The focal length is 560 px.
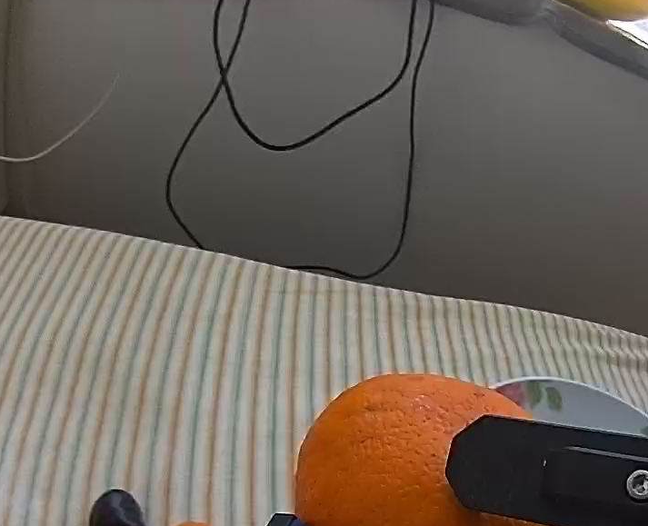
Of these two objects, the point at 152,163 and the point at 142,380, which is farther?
the point at 152,163

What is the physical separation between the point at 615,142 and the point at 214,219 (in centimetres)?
40.3

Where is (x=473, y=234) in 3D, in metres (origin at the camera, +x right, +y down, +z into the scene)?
(0.153, -0.031, 0.568)

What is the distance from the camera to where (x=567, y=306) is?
0.62 m

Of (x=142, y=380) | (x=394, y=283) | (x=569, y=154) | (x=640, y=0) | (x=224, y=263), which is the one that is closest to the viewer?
(x=142, y=380)

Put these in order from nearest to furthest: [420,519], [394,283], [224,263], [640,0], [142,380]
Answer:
[420,519]
[142,380]
[224,263]
[640,0]
[394,283]

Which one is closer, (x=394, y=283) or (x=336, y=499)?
(x=336, y=499)

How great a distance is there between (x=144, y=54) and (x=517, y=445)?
0.47 metres

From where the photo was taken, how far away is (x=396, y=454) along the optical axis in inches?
4.20

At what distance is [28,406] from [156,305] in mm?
93

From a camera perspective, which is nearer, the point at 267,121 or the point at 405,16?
the point at 405,16

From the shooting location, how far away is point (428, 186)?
1.766 ft

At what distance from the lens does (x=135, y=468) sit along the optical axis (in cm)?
22.9

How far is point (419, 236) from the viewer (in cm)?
57.1

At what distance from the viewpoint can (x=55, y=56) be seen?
1.495 feet

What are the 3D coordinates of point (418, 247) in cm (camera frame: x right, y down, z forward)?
(9.8, -1.7, 58.0)

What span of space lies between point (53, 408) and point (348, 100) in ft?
1.15

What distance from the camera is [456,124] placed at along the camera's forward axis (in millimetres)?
496

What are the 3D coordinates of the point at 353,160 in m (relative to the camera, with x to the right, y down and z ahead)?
(0.025, -0.096, 0.520)

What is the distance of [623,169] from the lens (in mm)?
506

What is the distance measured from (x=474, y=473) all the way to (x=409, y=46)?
16.40 inches

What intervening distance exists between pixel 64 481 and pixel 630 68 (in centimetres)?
53.1

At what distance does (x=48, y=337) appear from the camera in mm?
273
